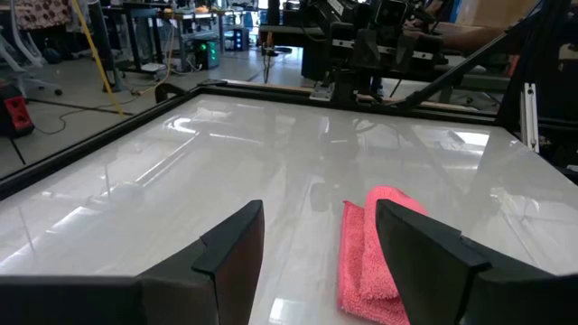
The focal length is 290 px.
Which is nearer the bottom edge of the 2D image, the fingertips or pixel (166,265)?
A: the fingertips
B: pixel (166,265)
B

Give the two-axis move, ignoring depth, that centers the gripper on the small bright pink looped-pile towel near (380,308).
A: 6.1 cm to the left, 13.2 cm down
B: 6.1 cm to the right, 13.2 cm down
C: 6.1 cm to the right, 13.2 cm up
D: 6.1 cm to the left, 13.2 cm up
B

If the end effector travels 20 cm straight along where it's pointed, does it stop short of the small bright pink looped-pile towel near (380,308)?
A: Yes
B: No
B

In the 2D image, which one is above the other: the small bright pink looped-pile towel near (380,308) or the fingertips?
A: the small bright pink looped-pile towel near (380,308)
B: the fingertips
B

